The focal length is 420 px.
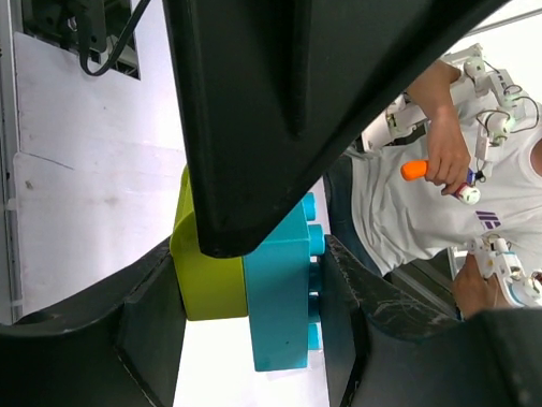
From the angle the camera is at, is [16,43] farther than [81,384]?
Yes

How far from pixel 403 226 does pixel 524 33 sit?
1937 mm

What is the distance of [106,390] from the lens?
71 mm

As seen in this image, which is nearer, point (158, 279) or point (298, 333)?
point (158, 279)

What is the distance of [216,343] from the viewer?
445 millimetres

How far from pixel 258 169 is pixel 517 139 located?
1.16m

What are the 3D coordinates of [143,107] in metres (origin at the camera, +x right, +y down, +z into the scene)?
(-0.123, -0.092, 0.405)

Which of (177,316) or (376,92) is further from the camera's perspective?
(177,316)

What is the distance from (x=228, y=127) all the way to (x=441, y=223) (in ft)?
3.69

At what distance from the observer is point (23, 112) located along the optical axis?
0.29 m

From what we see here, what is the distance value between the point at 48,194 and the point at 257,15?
0.28 metres

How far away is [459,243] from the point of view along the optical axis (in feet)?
3.69

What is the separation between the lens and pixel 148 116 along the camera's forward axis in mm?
409

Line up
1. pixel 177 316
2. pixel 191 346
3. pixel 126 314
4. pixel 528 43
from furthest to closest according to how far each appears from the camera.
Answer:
pixel 528 43 > pixel 191 346 > pixel 177 316 > pixel 126 314

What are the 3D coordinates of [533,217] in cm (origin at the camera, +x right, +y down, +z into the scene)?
(67.7, 3.6, 107.8)

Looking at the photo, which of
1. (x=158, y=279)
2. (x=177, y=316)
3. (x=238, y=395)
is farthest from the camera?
(x=238, y=395)

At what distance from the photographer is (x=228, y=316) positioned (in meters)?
0.13

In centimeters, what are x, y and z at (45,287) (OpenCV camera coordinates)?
(-15.4, 5.7, 28.6)

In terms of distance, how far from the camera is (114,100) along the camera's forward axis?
0.37 meters

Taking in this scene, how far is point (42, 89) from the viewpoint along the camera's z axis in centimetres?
30.8

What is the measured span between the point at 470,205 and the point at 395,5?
112.6 centimetres

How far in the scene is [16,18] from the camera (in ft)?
0.98

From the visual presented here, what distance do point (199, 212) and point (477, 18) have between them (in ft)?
0.22
